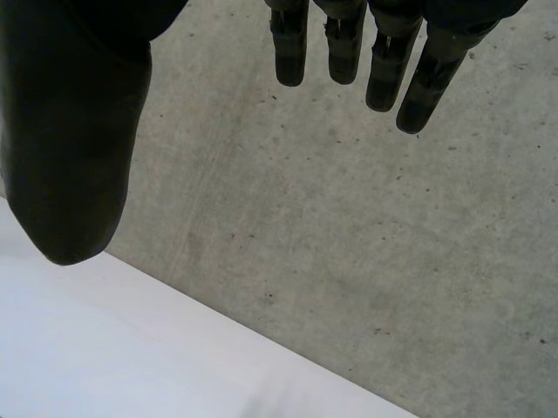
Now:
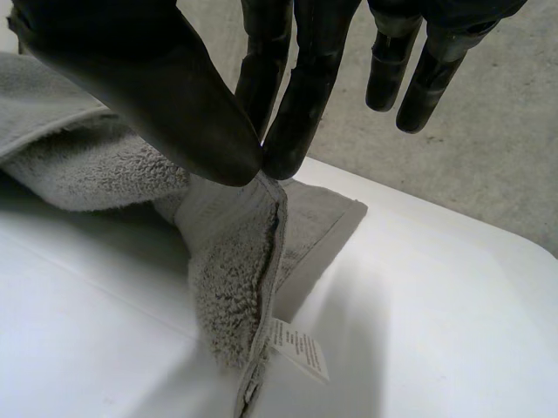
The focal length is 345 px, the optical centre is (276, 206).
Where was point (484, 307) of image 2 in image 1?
out of view
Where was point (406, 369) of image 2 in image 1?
out of view
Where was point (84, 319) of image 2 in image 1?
out of view
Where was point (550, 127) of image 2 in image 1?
[489, 335]
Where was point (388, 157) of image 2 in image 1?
[336, 343]
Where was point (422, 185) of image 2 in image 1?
[370, 376]
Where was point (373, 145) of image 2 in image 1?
[322, 329]
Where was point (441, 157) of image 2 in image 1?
[388, 350]
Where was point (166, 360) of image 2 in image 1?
out of view
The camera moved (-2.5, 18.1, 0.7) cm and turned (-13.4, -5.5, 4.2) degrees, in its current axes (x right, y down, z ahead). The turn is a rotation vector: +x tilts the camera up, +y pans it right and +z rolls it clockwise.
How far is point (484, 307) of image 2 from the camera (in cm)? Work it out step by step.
Match in image 1: out of view, so can't triangulate
Depth ≈ 31.3 cm
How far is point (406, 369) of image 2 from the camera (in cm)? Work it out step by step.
Match in image 1: out of view, so can't triangulate
Depth ≈ 21.9 cm
